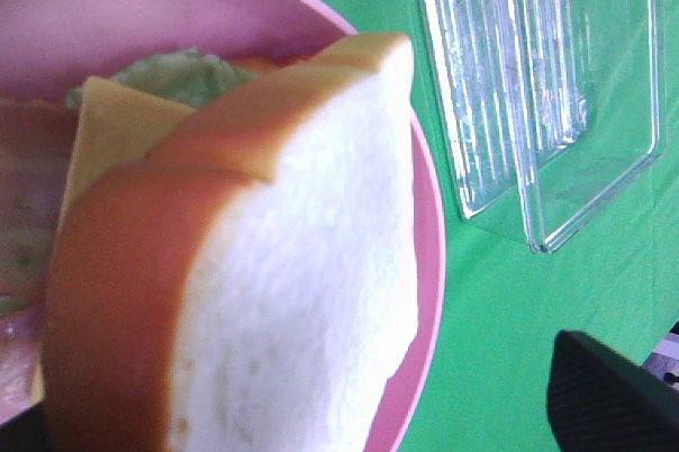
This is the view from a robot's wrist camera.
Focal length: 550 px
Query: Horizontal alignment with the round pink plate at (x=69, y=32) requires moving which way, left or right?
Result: Left, I think.
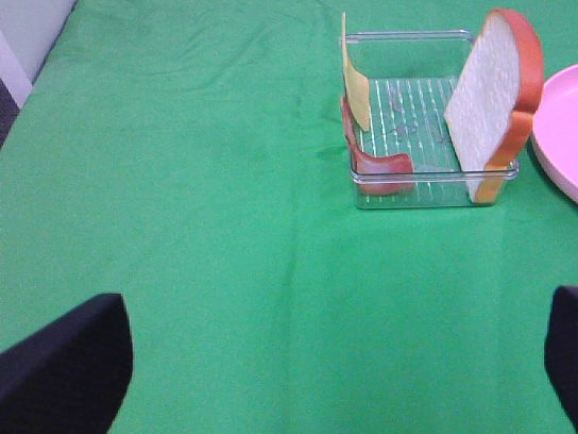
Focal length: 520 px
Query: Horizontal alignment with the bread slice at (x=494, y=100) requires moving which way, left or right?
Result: Right, I think.
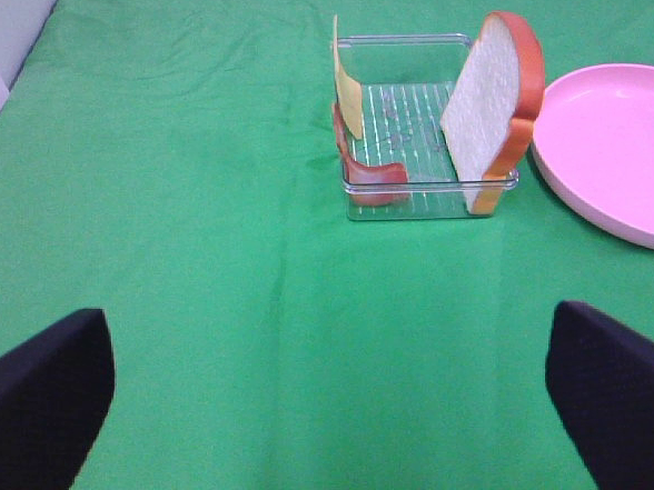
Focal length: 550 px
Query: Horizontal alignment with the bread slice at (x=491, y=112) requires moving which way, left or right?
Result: Right, I think.
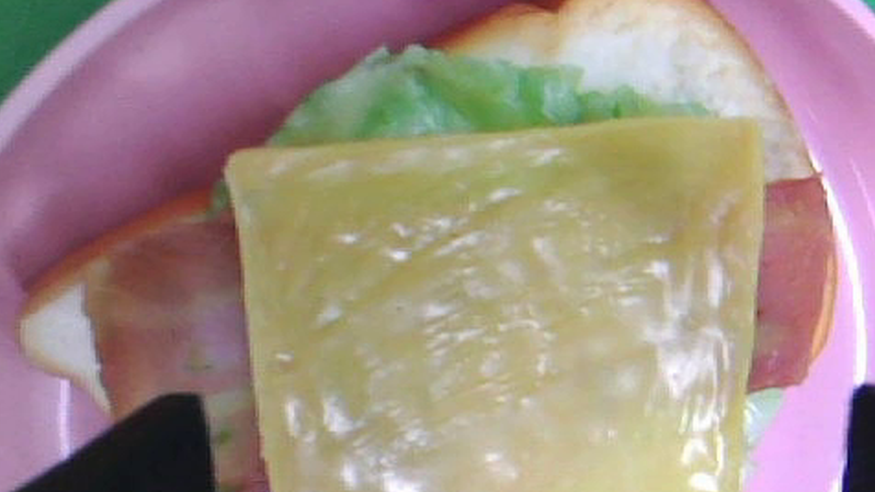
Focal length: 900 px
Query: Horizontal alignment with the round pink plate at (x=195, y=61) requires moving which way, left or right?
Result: Left, I think.
